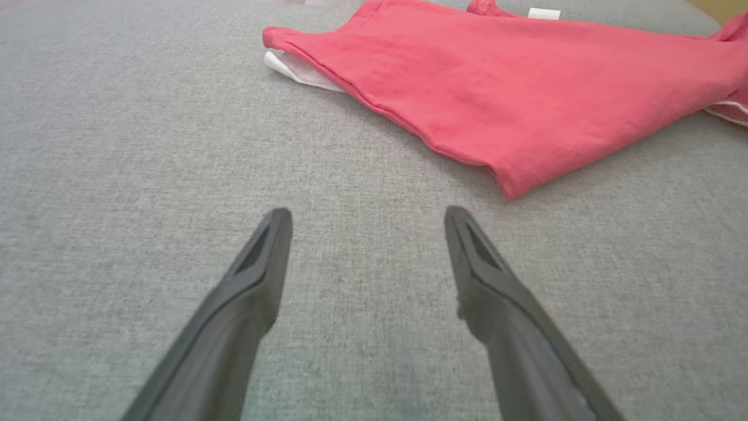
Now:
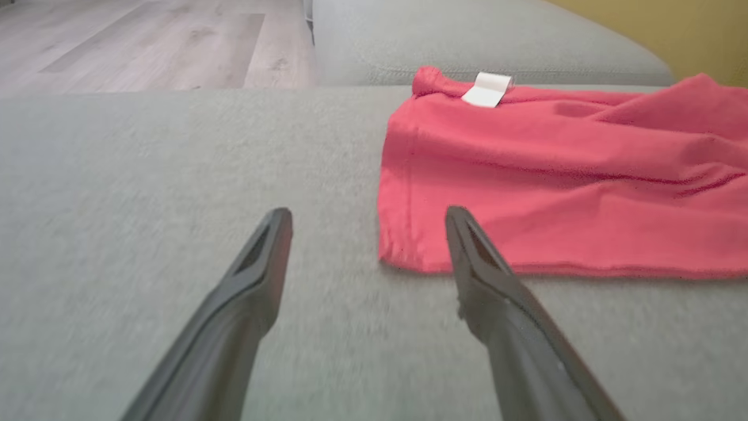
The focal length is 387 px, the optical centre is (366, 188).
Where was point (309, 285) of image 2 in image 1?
[389, 136]
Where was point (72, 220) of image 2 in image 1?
[189, 75]
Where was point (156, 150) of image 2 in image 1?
[251, 36]
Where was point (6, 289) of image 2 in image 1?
[144, 113]
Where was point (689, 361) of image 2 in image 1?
[709, 228]
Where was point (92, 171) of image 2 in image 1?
[199, 45]
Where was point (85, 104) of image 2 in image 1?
[181, 1]
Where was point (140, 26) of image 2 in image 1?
out of view
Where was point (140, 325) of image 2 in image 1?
[255, 144]
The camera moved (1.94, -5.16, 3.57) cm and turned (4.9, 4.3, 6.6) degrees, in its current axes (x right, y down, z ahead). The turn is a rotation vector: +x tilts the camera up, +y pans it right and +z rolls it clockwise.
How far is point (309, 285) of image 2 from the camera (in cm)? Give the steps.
In image 1: (389, 136)
Lens distortion: small
With the camera's turn undone = (389, 136) rotated by (-4.9, -4.3, -6.6) degrees = (356, 169)
Parallax in y = 169 - 285 = -116 px
Pixels from centre = 169 - 188 = -19 px
Depth = (focal length * move down - pixels from centre * move ahead) / parallax = (387 * (-5.16) - (-19) * 3.57) / (-116) = (-1996.92 - (-67.83)) / (-116) = -1929.09 / (-116) = 16.6 cm
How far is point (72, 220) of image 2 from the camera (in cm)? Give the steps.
In image 1: (189, 75)
Lens distortion: small
With the camera's turn undone = (189, 75) rotated by (-4.9, -4.3, -6.6) degrees = (146, 129)
Parallax in y = 129 - 220 = -91 px
Pixels from centre = 129 - 188 = -59 px
Depth = (focal length * move down - pixels from centre * move ahead) / parallax = (387 * (-5.16) - (-59) * 3.57) / (-91) = (-1996.92 - (-210.63)) / (-91) = -1786.29 / (-91) = 19.6 cm
